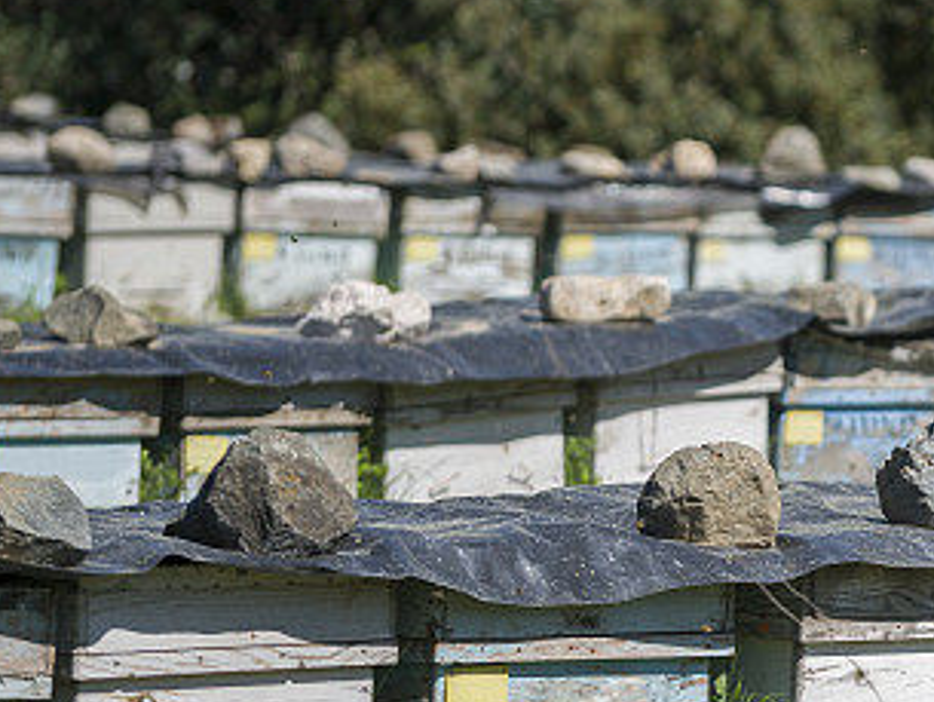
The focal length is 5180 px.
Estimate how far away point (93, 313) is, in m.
13.641
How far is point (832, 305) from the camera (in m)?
15.117
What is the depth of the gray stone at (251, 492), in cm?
939.1
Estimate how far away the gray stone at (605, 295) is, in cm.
1490.6
